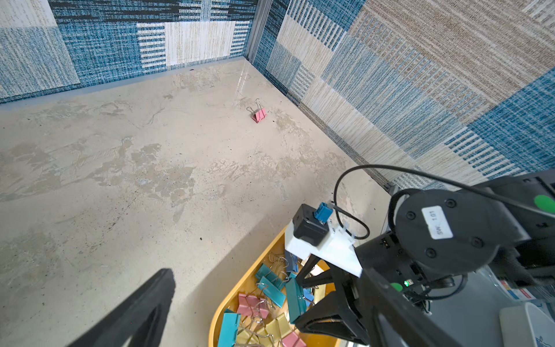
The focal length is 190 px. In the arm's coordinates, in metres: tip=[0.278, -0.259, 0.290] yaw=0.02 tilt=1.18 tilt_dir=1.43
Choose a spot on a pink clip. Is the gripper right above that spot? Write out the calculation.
Pink clip: pixel (253, 305)
Spot straight below the gripper: (204, 317)
Gap right in the picture ≈ 0.072 m
Gap up in the picture ≈ 0.015 m
Picture right, in the arm's axes = (cos(yaw), sin(yaw)) = (cos(0.02), sin(0.02)) = (1.000, 0.020)
Picture up, in the arm's axes = (-sin(yaw), cos(yaw)) = (-0.020, 1.000)
Move = gap right × picture right + gap up × picture up = 0.072 × (1.000, 0.020) + 0.015 × (-0.020, 1.000) = (0.072, 0.016) m
New position = tip + move = (0.278, -0.259) + (0.072, 0.016) = (0.350, -0.243) m
Distance to move = √(0.072² + 0.016²) = 0.074 m
Lined up (within 0.02 m)? 0.074 ≥ 0.02, so no
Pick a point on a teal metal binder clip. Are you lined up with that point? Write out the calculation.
Teal metal binder clip: pixel (295, 298)
Spot straight below the gripper: (204, 317)
Gap right in the picture ≈ 0.113 m
Gap up in the picture ≈ 0.018 m
Picture right, in the arm's axes = (cos(yaw), sin(yaw)) = (cos(0.02), sin(0.02)) = (1.000, 0.020)
Picture up, in the arm's axes = (-sin(yaw), cos(yaw)) = (-0.020, 1.000)
Move = gap right × picture right + gap up × picture up = 0.113 × (1.000, 0.020) + 0.018 × (-0.020, 1.000) = (0.113, 0.020) m
New position = tip + move = (0.278, -0.259) + (0.113, 0.020) = (0.391, -0.239) m
Distance to move = √(0.113² + 0.020²) = 0.115 m
Lined up (within 0.02 m)? 0.115 ≥ 0.02, so no
